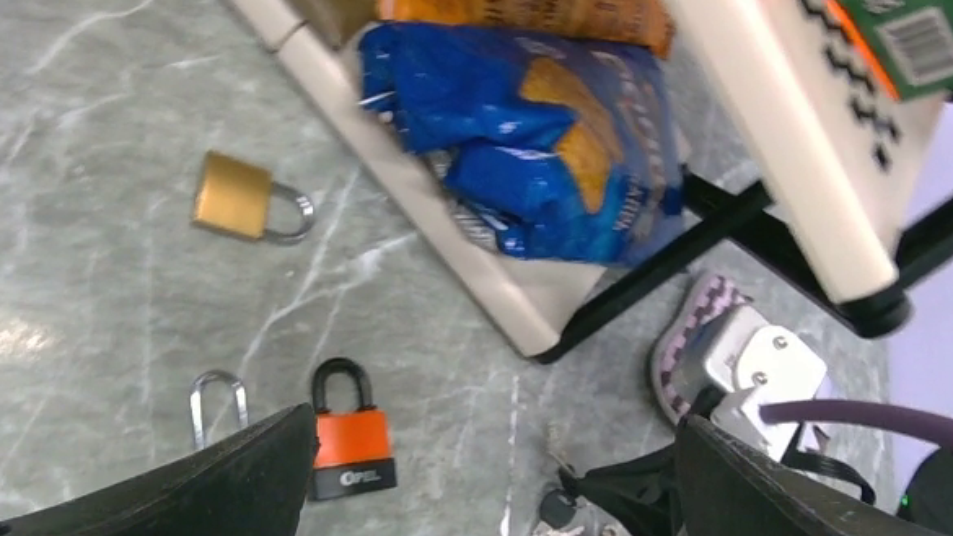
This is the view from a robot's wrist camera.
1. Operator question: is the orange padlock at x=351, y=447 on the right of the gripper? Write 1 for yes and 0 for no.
0
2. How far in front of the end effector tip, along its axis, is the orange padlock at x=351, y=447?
The orange padlock at x=351, y=447: 8.6 centimetres.
